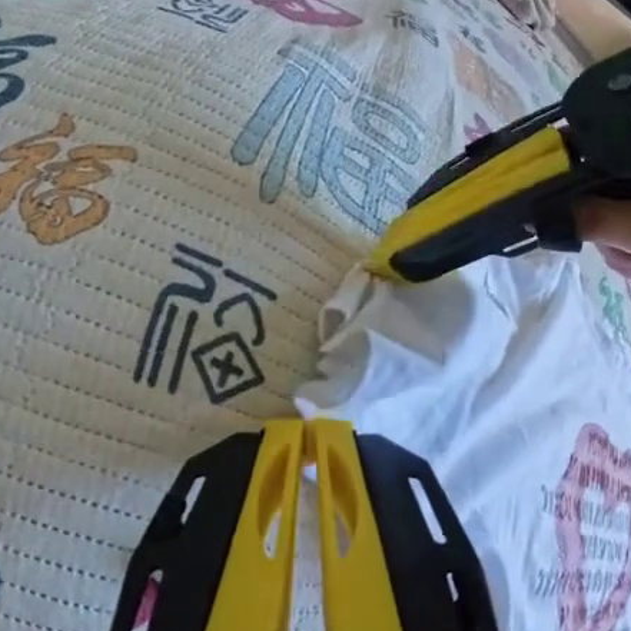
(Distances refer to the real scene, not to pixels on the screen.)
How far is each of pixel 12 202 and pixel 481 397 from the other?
12.33 inches

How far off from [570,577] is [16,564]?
42.8 centimetres

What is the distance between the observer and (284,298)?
21.8 cm

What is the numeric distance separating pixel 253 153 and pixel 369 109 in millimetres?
135

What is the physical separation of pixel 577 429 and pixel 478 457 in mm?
170

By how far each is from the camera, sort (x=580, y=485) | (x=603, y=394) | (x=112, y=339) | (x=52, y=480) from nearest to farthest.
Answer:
(x=52, y=480) < (x=112, y=339) < (x=580, y=485) < (x=603, y=394)

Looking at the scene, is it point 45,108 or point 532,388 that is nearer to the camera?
point 45,108

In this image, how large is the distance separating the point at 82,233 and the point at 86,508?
0.126 metres

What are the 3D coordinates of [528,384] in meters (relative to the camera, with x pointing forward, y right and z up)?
(0.315, 0.184, -0.052)

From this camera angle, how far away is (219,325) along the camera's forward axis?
193 millimetres

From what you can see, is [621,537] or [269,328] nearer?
[269,328]

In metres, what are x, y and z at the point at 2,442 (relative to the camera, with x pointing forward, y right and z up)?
(0.133, -0.133, -0.046)

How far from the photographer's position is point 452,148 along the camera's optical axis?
370 mm

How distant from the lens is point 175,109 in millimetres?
225

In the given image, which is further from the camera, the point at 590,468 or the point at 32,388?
the point at 590,468

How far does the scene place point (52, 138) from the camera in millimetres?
184

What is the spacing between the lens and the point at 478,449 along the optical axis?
0.259 meters

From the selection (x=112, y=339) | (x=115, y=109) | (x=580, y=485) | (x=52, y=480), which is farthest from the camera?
(x=580, y=485)

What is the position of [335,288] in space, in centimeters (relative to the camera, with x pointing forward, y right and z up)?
(23.8, 1.2, 1.6)

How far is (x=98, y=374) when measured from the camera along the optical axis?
0.527ft

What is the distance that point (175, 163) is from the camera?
212 millimetres

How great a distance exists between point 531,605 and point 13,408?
38.1 cm

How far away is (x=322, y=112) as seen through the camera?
0.290 meters
